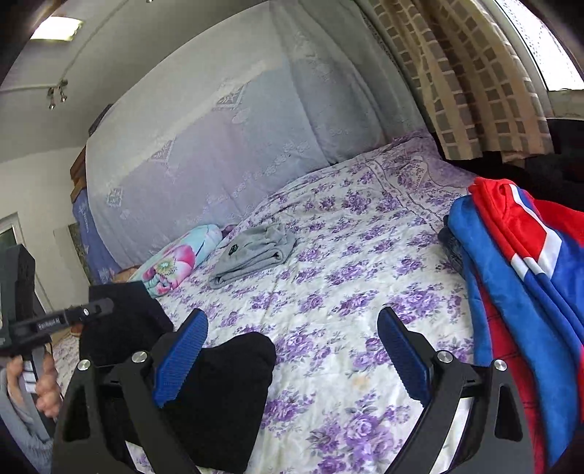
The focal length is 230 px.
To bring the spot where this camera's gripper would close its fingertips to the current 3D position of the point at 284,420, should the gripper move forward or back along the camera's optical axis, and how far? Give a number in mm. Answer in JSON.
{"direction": "forward", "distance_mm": 36}

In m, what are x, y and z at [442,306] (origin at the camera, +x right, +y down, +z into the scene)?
(0.164, 0.063, 0.203)

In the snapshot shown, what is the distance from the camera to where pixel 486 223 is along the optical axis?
0.225m

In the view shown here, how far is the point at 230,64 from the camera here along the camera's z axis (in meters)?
0.748

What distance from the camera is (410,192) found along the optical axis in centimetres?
58.3

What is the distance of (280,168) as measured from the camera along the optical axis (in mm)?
855

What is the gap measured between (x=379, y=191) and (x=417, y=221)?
9.96 inches

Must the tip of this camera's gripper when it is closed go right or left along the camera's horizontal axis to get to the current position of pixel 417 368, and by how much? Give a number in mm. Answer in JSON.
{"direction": "right", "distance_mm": 44}

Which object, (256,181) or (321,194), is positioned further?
(256,181)

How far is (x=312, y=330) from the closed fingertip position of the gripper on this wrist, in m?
0.169

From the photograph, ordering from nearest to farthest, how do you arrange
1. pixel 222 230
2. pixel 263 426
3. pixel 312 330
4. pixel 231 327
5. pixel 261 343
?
pixel 263 426 → pixel 261 343 → pixel 312 330 → pixel 231 327 → pixel 222 230

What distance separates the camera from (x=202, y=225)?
104.3 centimetres

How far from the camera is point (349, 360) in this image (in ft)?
0.675

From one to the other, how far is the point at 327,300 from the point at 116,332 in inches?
11.23

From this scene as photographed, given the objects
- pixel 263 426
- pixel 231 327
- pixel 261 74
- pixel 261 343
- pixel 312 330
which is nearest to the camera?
pixel 263 426

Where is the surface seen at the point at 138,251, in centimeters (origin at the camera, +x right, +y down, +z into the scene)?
(-96.8, 1.7, 115.9)

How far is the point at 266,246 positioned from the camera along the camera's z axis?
0.588m

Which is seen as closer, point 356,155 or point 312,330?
point 312,330

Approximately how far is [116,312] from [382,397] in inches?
11.05

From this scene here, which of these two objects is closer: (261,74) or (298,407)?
(298,407)

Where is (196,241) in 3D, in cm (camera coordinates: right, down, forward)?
(-41.0, -3.0, 88.6)

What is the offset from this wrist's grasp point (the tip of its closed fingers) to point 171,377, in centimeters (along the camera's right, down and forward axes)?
(-4.9, 1.4, -6.2)

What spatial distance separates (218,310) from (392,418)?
0.405 metres

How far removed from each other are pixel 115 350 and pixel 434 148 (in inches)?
35.91

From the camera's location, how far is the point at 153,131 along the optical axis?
89.9 cm

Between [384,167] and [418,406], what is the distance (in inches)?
27.05

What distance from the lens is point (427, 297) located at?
0.756 feet
